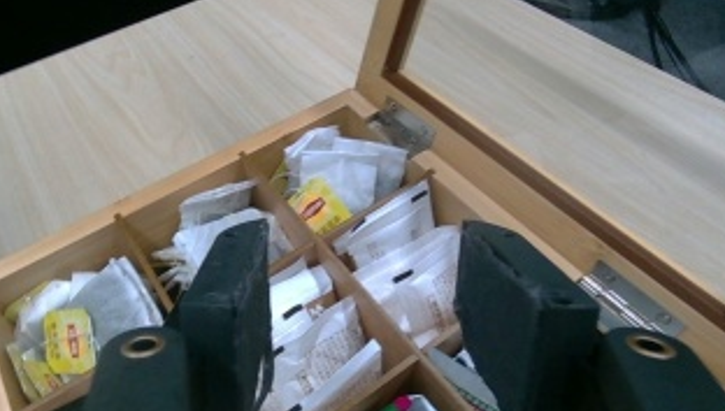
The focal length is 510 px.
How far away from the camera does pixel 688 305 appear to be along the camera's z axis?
194mm

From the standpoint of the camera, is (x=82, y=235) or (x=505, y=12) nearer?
(x=82, y=235)

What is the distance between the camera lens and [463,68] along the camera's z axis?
1.434ft

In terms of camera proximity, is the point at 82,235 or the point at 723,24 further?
the point at 723,24

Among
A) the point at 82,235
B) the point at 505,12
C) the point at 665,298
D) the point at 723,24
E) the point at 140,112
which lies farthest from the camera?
the point at 723,24

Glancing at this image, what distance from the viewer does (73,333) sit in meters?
0.204

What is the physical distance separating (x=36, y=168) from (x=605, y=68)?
0.459m

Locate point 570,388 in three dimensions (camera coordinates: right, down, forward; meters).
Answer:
(0.029, 0.025, 0.071)

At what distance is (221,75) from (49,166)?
157mm

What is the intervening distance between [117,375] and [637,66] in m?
0.480

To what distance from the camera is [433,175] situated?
0.833 ft

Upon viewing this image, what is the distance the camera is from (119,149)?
0.372 meters

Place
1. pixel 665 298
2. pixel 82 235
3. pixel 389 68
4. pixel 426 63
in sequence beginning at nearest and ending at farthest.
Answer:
pixel 665 298 → pixel 82 235 → pixel 389 68 → pixel 426 63

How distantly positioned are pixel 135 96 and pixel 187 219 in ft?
0.716

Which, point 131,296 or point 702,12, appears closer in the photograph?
point 131,296

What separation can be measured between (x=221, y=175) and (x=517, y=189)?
0.475 feet

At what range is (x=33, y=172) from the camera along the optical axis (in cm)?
35.6

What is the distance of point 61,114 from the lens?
15.69 inches

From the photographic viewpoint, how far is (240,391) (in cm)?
7.1

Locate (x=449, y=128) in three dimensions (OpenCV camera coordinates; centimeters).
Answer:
(4.2, -3.8, 25.6)

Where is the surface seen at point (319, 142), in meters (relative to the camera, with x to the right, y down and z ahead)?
(-0.024, -0.034, 0.273)

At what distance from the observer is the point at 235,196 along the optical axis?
254 millimetres

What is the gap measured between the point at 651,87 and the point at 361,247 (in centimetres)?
31.5
